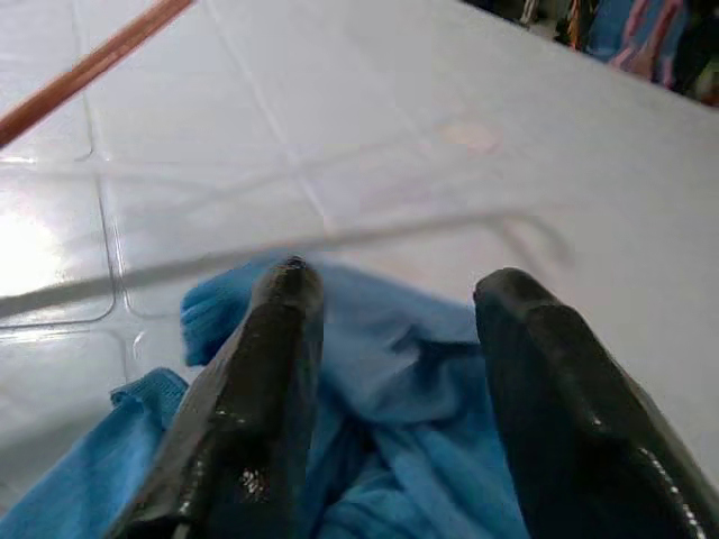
Input: What's the depth of point (287,274) in this frame?
Output: about 9 cm
Input: Please report the distance between the lens and point (390,495).
Output: about 14 cm
Input: Can you tell if point (49,300) is more than 10 cm away from the camera?
Output: yep
